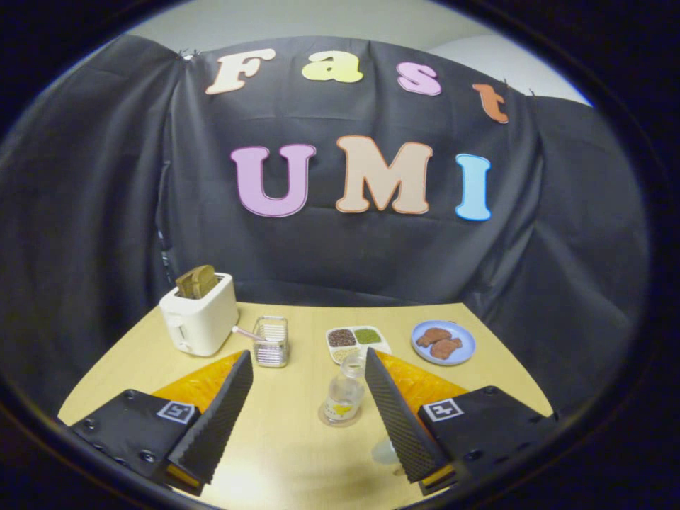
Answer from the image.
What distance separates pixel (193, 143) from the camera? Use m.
0.669 m
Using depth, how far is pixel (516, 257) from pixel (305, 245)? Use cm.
97.2 cm
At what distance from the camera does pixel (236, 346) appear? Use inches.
19.4 in
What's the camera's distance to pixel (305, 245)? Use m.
0.842 m
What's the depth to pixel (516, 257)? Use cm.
87.3 cm
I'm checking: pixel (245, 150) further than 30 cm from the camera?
yes
